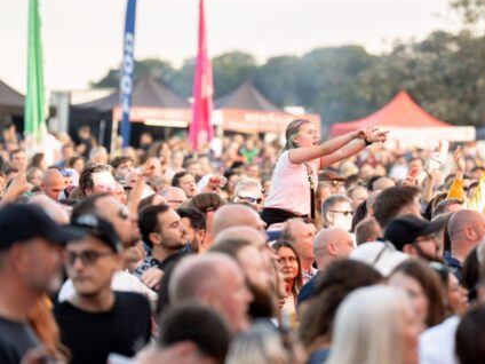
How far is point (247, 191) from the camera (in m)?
12.602
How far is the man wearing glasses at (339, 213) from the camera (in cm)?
1163.3
